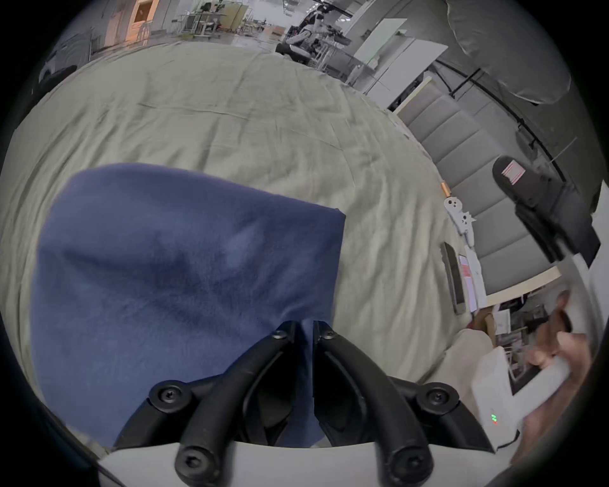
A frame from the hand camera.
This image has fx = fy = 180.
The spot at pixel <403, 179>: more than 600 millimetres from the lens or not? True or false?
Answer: false
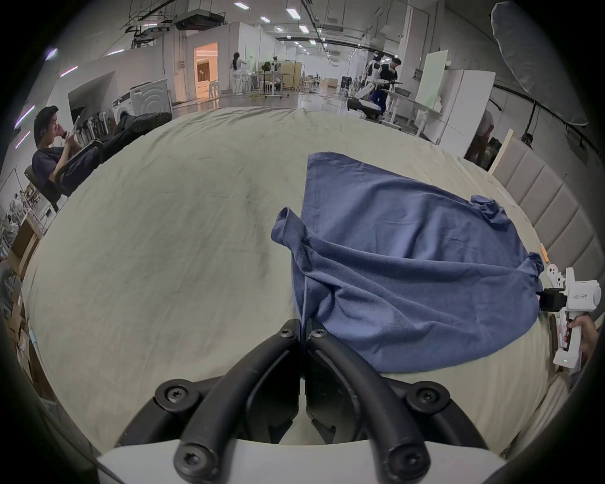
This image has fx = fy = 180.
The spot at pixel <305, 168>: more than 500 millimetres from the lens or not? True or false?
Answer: false
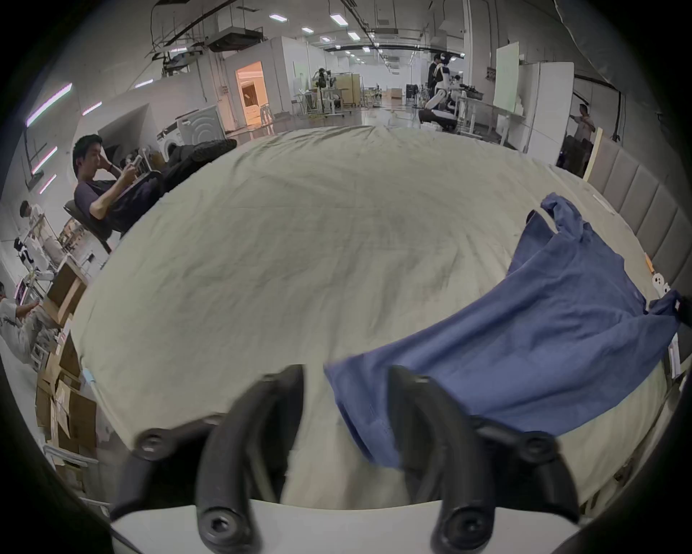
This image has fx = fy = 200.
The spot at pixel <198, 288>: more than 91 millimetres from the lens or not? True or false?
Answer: true
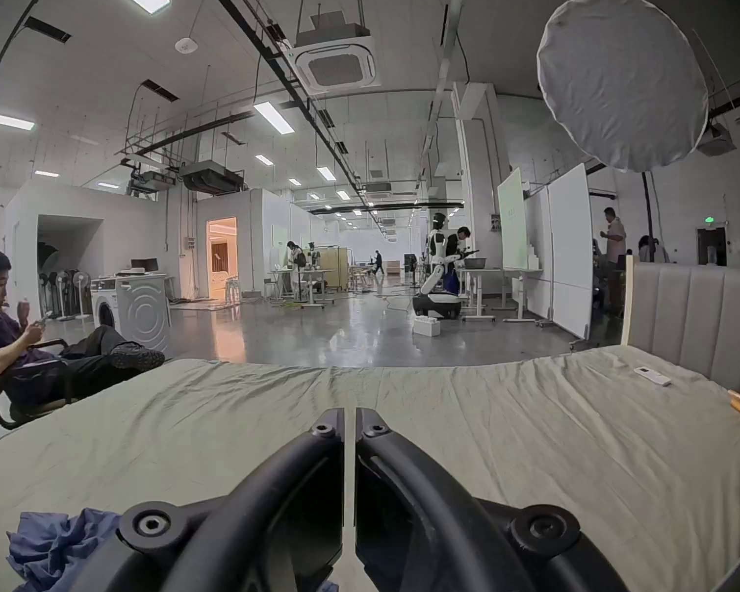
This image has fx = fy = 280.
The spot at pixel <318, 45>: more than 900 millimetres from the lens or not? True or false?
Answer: true
